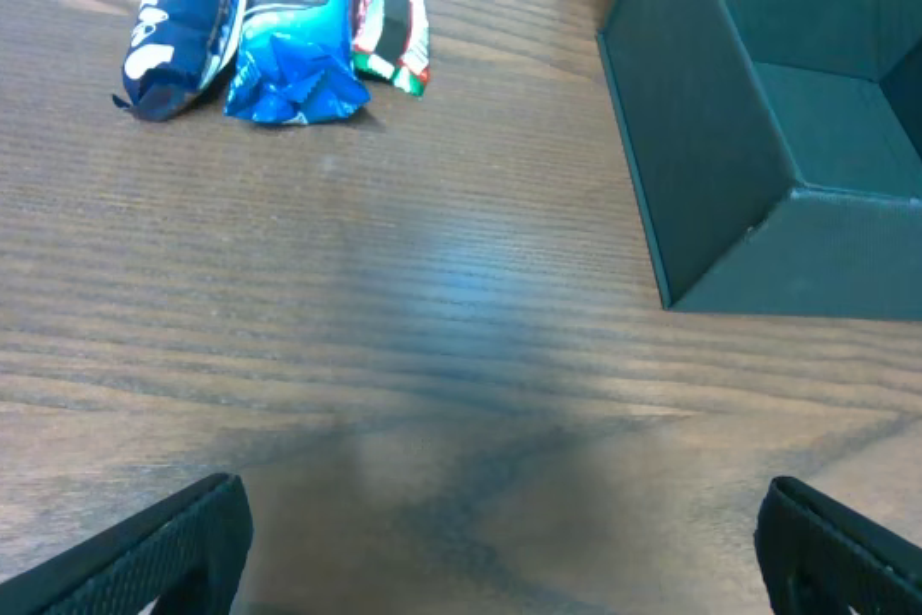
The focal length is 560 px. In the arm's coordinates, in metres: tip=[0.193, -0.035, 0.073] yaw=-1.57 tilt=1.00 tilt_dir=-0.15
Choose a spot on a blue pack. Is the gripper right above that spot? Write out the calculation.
Blue pack: at (185, 31)
Where the gripper would land: (429, 558)
Error right in the picture ~ -0.110 m
Error up in the picture ~ 0.174 m
Picture right, in the arm's axes = (cos(yaw), sin(yaw)) = (cos(-1.57), sin(-1.57)) = (0.001, -1.000)
Picture up, in the arm's axes = (-sin(yaw), cos(yaw)) = (1.000, 0.001)
Move = error right * picture right + error up * picture up = -0.110 * (0.001, -1.000) + 0.174 * (1.000, 0.001) = (0.174, 0.110) m
New position = tip + move = (0.193, -0.035) + (0.174, 0.110) = (0.367, 0.075) m
Length of the move = sqrt(0.174**2 + 0.110**2) = 0.206 m
Lined up (within 0.02 m)? 0.206 >= 0.02, so no
